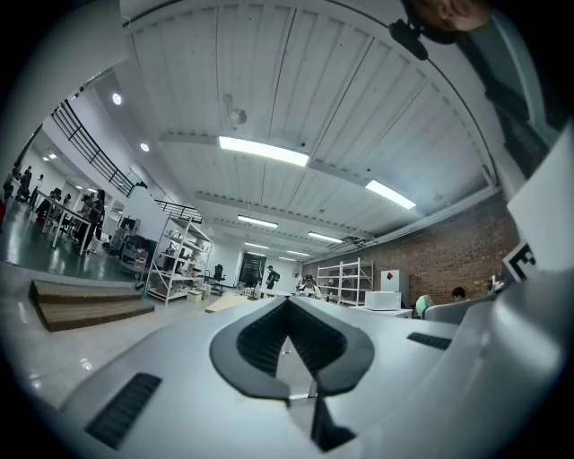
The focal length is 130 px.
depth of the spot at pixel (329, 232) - 4.8 metres
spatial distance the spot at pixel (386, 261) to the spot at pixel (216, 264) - 6.6 metres
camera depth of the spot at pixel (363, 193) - 2.6 metres
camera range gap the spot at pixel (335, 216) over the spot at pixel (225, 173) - 1.0 metres
